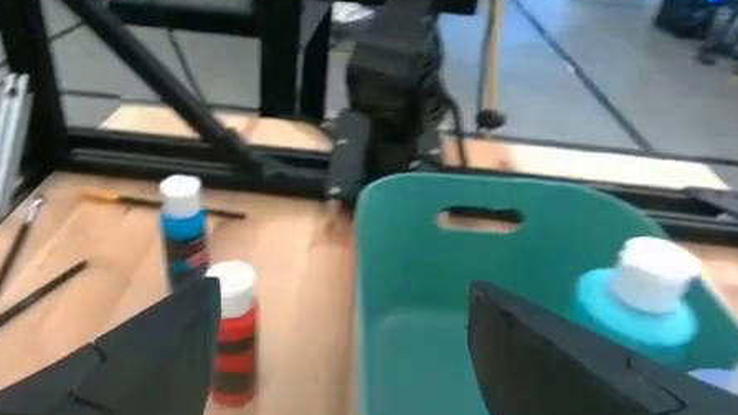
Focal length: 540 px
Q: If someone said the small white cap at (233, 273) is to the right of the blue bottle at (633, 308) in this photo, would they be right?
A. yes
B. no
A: B
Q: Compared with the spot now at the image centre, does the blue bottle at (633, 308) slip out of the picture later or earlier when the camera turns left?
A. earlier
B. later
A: A
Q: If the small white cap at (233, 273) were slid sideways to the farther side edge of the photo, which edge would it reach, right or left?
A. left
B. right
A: B
